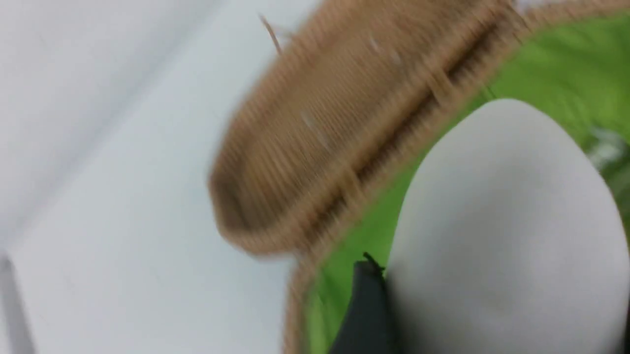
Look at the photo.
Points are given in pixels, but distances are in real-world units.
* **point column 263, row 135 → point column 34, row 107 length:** 30.5 cm
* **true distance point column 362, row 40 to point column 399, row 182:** 17.6 cm
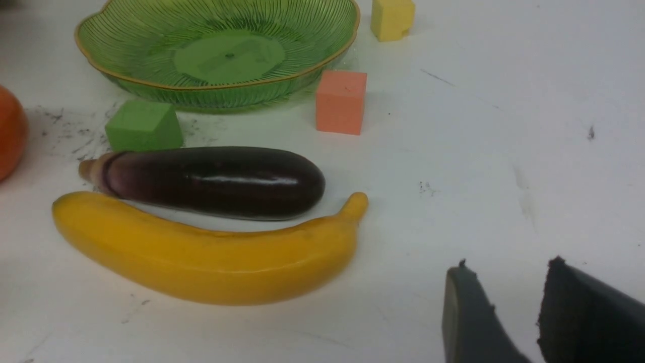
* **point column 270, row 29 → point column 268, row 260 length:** 32.6 cm
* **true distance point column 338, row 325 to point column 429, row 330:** 4.7 cm
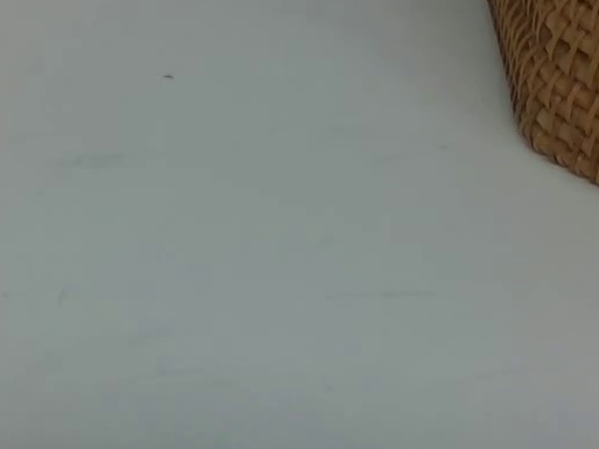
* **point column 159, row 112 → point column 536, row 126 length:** 12.2 cm
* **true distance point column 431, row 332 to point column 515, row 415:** 3.3 cm
